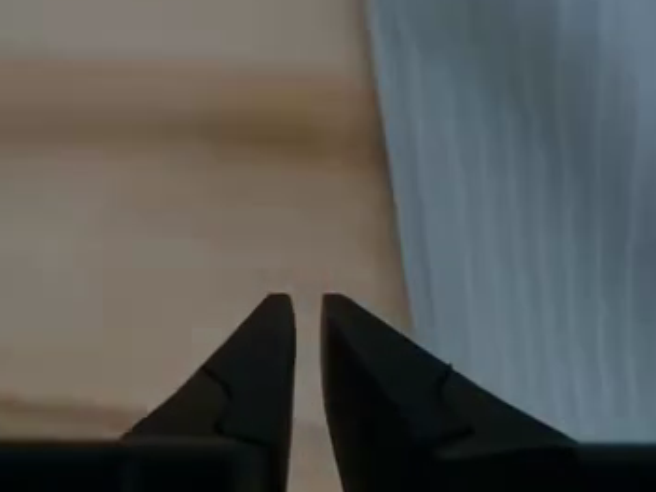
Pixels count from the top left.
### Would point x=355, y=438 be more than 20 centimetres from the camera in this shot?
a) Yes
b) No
b) No

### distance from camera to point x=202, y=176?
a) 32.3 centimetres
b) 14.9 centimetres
b) 14.9 centimetres

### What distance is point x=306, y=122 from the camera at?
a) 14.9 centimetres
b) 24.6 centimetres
a) 14.9 centimetres

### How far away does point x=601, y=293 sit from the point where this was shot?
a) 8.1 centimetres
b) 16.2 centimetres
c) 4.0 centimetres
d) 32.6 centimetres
b) 16.2 centimetres

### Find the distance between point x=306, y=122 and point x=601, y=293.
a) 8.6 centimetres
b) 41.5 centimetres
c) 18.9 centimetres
a) 8.6 centimetres

